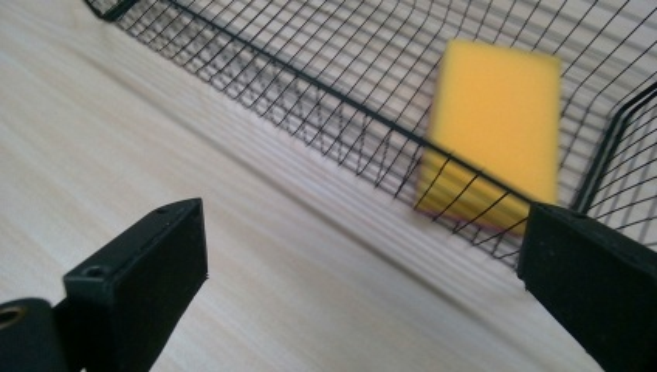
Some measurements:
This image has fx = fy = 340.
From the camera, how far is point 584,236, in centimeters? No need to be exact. 7 cm
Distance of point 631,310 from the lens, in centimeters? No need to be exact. 6 cm
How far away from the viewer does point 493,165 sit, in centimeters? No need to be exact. 18 cm
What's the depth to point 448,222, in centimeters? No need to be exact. 20 cm
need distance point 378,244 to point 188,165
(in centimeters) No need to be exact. 13 cm
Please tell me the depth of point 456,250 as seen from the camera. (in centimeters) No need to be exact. 19 cm
